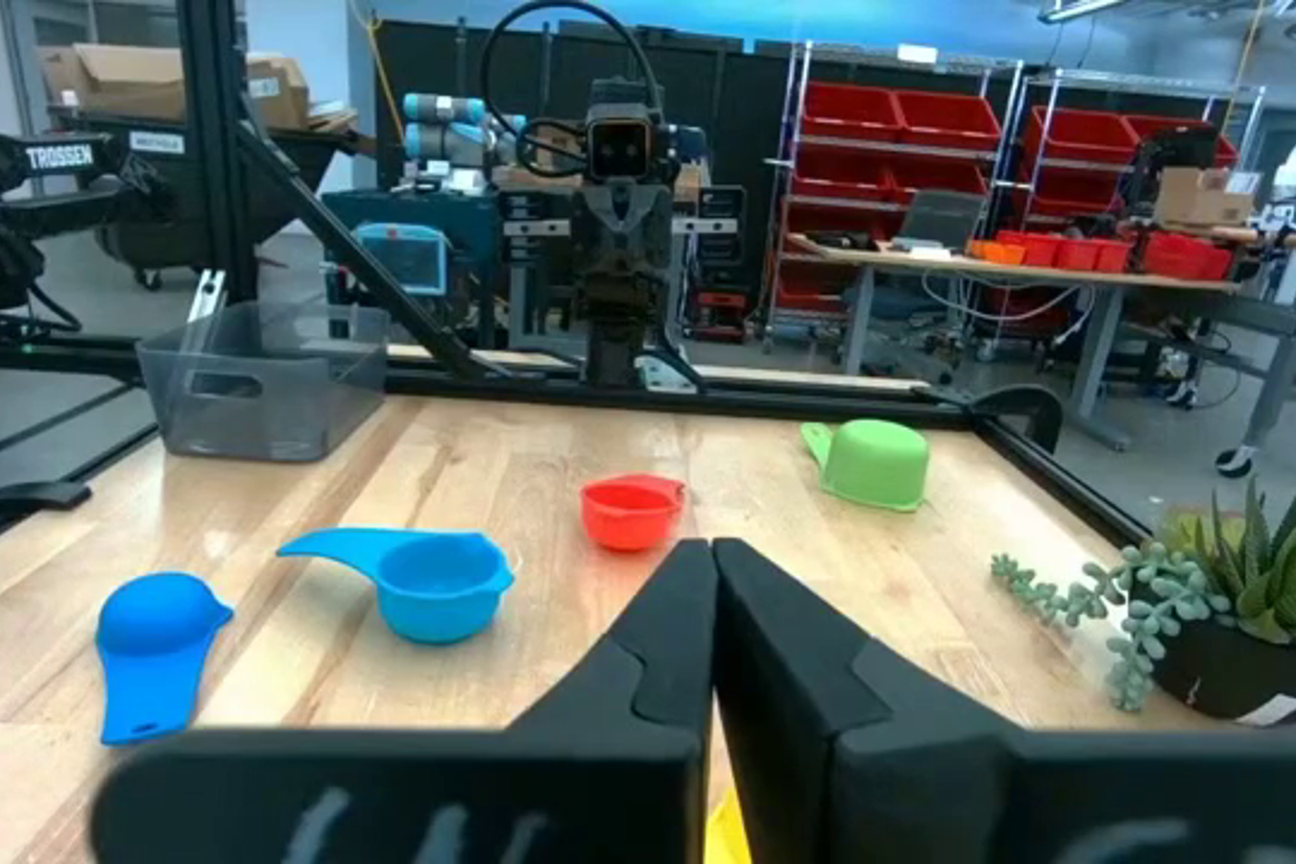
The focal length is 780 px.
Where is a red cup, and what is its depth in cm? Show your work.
Pixel: (634, 502)
Endpoints: (582, 513), (678, 513)
Apparent span = 678 − 582 = 96 px
Actual span ≈ 5.8 cm
Depth = focal length × actual span ÷ apparent span = 780 × 5.8 ÷ 96 = 47.1 cm
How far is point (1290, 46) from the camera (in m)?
4.178
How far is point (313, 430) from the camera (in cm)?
56.3
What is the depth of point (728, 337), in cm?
430.8
